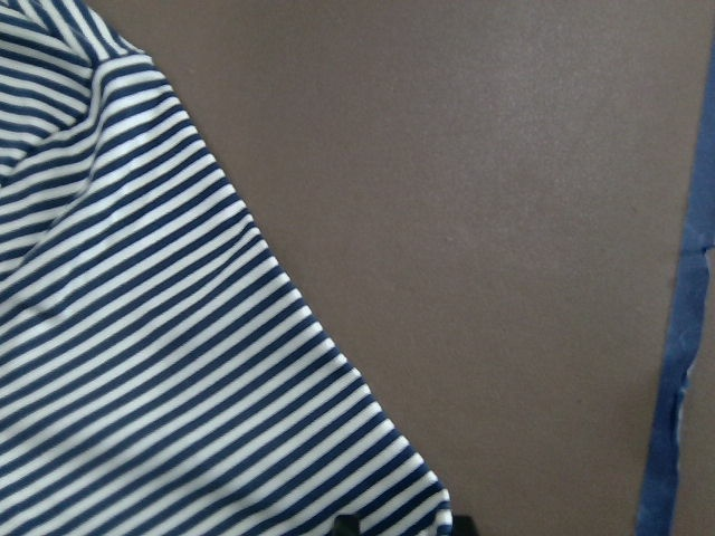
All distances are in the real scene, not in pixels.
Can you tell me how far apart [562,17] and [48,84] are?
17.8cm

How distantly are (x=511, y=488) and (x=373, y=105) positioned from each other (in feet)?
0.424

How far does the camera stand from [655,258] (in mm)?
162

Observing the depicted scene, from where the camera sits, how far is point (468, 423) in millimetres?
157

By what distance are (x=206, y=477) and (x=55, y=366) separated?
5.8 cm

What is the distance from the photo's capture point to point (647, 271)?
161 mm

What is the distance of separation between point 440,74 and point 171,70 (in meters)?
0.094

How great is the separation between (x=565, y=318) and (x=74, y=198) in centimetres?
16.2

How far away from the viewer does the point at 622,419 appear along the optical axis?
0.155 metres

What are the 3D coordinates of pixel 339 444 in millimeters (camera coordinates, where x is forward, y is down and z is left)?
(155, 54, 6)

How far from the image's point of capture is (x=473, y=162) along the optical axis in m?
0.170

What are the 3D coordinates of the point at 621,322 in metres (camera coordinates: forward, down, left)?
(0.159, 0.017, -0.081)

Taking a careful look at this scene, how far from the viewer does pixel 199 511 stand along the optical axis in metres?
0.153

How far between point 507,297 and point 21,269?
15.4 centimetres

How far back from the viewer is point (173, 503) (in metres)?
0.153

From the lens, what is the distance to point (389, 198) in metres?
0.170

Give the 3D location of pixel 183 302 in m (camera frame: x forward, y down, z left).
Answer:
(0.165, 0.011, 0.056)

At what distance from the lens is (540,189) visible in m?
0.167
